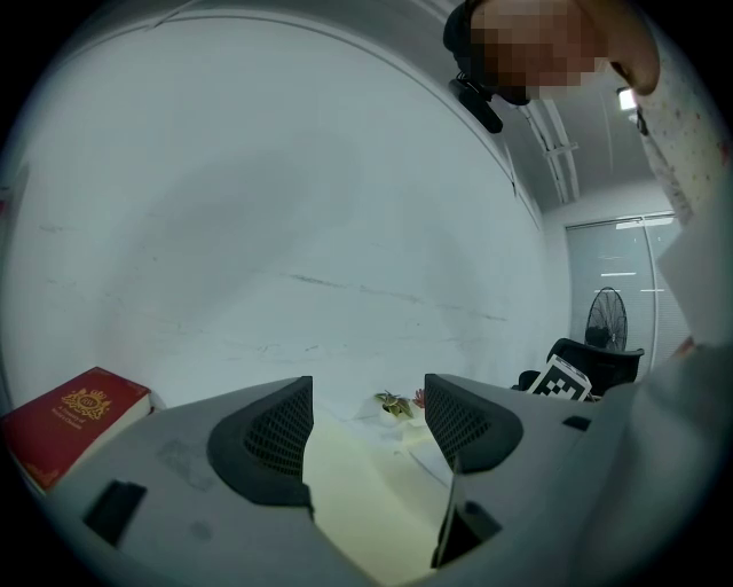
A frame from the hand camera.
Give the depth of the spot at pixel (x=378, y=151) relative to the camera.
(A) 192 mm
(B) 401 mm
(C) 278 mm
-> (B) 401 mm
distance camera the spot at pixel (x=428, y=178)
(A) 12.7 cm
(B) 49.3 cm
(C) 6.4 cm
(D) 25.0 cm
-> (B) 49.3 cm
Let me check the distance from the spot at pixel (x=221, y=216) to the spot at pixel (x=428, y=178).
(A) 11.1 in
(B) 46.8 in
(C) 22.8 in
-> (C) 22.8 in
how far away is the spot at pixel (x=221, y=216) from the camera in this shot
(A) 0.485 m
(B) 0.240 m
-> (B) 0.240 m
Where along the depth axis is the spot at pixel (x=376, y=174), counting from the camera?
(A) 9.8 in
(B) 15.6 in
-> (B) 15.6 in
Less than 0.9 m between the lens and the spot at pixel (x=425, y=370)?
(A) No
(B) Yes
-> (B) Yes
